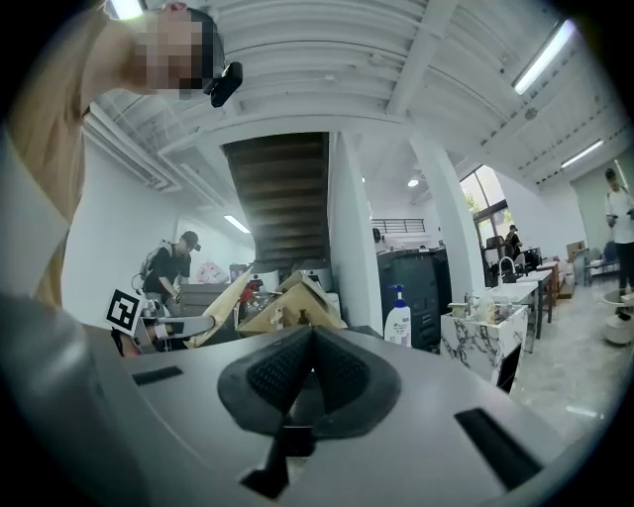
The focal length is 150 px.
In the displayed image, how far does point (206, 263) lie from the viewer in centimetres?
112.4

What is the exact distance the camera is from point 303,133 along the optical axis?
1.580 m

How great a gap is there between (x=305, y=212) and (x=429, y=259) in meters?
1.865

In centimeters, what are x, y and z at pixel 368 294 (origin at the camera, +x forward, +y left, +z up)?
(109.1, -39.6, -32.5)

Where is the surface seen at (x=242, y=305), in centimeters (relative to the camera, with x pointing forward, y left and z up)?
(100.5, 54.4, -39.3)

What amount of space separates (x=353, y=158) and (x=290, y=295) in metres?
1.347

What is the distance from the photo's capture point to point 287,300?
0.826 m

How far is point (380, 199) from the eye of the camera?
6.344 meters

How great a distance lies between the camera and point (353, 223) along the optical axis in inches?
53.80

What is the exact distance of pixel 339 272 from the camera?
2.241 metres

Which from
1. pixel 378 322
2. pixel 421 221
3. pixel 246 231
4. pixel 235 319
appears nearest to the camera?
pixel 235 319

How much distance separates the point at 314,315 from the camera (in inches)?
32.23

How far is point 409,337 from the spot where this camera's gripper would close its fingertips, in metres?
0.478

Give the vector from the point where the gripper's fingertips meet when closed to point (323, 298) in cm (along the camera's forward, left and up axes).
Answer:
(70.7, -4.7, -20.6)

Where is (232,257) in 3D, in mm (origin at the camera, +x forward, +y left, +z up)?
(4054, 2453, -169)

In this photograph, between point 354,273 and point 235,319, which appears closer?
point 235,319

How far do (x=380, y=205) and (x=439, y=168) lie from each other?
5.682 meters

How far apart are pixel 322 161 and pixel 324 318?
1880mm

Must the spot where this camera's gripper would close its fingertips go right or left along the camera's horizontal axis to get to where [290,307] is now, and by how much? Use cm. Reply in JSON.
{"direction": "left", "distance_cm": 13.8}

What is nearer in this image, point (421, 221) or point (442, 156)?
point (442, 156)

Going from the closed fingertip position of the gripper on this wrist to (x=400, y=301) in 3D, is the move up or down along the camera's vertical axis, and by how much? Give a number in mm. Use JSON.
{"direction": "down", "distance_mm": 104}

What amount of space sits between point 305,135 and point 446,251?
2.043 m

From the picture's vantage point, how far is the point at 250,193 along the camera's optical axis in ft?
6.481

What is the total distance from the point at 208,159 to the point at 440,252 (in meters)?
2.941

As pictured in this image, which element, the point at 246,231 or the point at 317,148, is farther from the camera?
the point at 246,231

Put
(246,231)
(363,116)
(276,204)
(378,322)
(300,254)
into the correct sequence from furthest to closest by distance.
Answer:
(246,231) → (300,254) → (276,204) → (363,116) → (378,322)

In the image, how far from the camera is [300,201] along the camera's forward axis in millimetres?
2197
